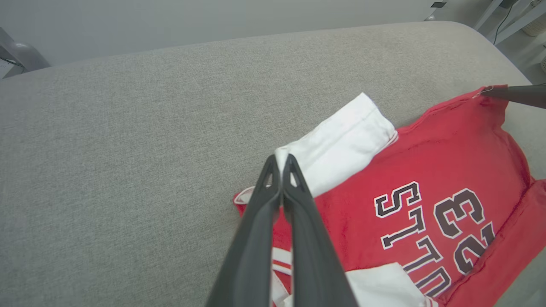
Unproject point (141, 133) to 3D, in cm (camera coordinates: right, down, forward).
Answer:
(-14.0, -1.3, 22.1)

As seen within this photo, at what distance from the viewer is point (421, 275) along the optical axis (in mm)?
208

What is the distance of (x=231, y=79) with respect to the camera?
0.902ft

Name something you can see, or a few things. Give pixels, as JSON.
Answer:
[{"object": "sleeve", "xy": [341, 144]}]

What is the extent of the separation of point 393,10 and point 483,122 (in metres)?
0.53

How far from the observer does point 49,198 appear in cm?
18.2

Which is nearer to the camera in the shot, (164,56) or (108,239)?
(108,239)

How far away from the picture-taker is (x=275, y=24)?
55.4 cm

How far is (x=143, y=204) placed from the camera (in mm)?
191

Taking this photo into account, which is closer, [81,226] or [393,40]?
[81,226]

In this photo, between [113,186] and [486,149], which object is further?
[486,149]

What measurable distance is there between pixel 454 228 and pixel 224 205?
265mm

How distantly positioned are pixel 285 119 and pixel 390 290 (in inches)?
8.01

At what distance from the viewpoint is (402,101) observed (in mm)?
306

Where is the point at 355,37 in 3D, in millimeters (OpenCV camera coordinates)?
(154, -202, 384)

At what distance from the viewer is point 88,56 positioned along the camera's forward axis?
465 mm

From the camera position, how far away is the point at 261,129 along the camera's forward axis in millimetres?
245

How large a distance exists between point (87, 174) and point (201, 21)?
0.43m
